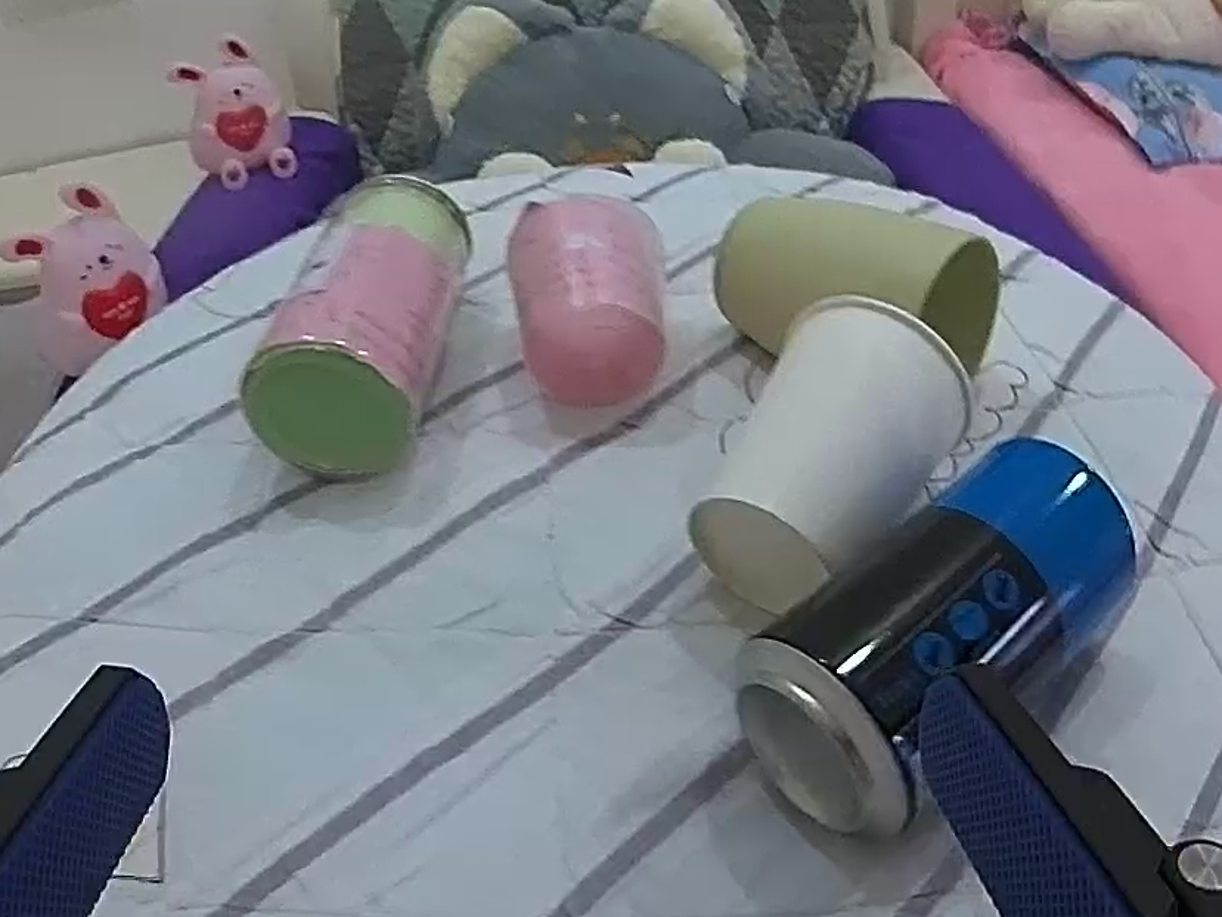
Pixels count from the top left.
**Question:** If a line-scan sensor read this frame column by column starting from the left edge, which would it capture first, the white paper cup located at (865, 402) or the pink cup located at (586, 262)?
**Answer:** The pink cup.

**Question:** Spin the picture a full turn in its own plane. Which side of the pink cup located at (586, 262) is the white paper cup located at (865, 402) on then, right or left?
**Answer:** Right.

